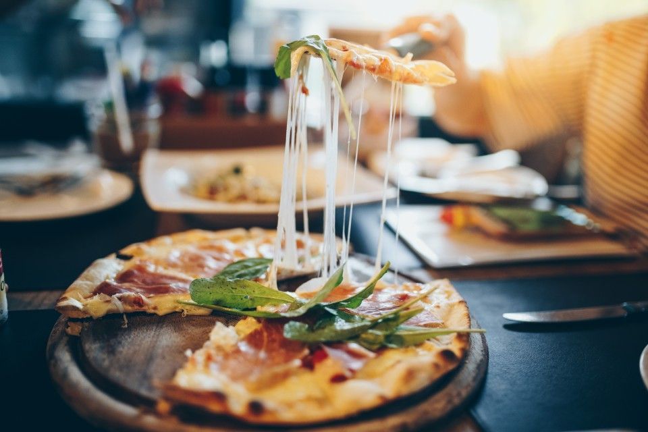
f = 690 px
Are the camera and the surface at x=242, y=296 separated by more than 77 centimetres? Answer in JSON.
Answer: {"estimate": false}
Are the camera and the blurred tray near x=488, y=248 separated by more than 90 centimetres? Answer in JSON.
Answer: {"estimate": false}
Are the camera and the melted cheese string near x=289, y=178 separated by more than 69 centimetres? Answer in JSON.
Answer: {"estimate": false}
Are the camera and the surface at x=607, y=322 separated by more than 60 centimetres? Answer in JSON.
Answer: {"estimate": false}
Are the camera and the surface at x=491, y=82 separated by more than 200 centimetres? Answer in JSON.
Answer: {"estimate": false}
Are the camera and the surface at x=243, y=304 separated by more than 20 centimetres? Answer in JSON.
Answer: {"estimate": true}
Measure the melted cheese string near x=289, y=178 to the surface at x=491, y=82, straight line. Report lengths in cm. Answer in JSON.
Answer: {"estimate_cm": 51.0}
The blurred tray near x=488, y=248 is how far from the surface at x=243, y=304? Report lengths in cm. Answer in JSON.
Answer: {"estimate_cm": 25.9}
